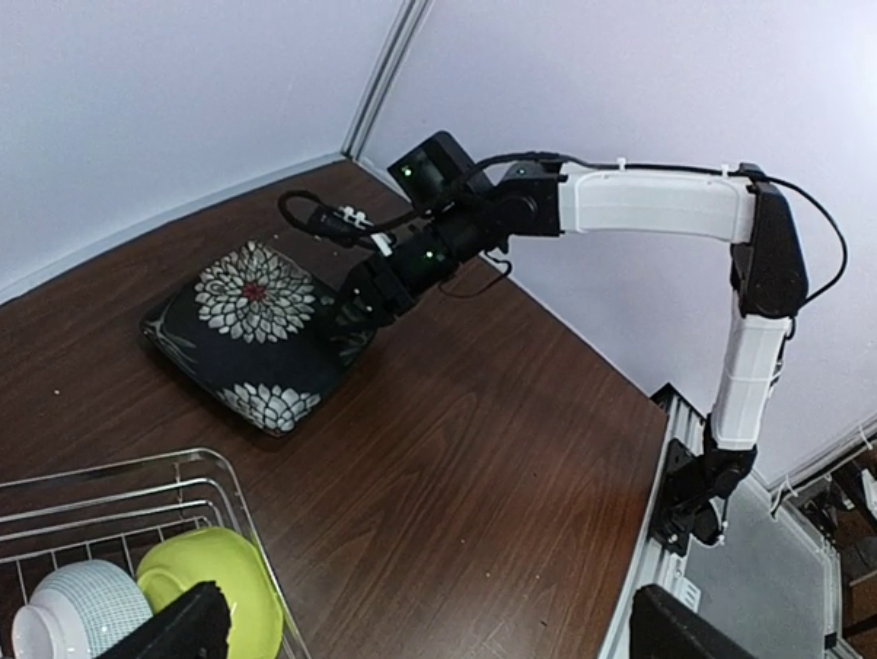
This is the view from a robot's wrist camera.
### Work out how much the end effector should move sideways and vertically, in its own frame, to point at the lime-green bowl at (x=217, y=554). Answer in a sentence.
You'd move 126 millimeters left and 126 millimeters down.

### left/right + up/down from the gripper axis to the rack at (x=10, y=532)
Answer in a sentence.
You'd move 330 millimeters left and 149 millimeters down.

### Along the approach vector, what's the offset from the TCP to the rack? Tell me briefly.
133 millimeters in the pointing direction.

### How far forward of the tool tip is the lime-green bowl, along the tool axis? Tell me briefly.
129 millimeters more.

